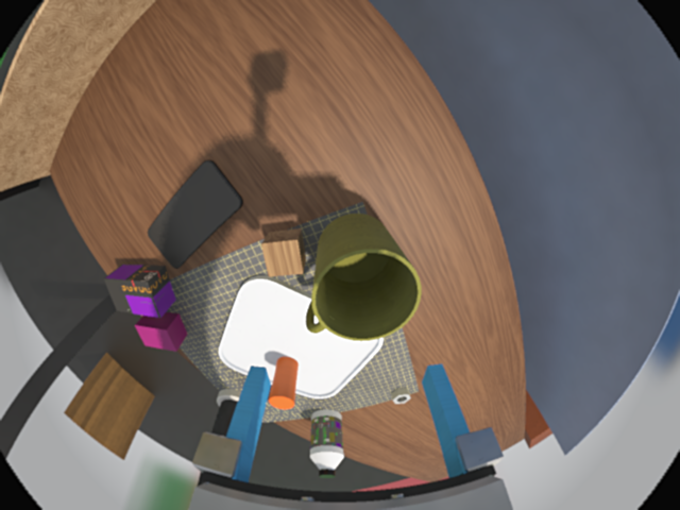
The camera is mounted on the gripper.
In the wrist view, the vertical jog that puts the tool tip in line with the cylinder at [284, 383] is 17 cm down.
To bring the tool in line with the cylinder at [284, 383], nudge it left.
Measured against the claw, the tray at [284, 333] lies left.
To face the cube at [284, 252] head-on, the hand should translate 6 cm to the left and 3 cm up.
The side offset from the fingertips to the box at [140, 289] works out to 27 cm to the left.
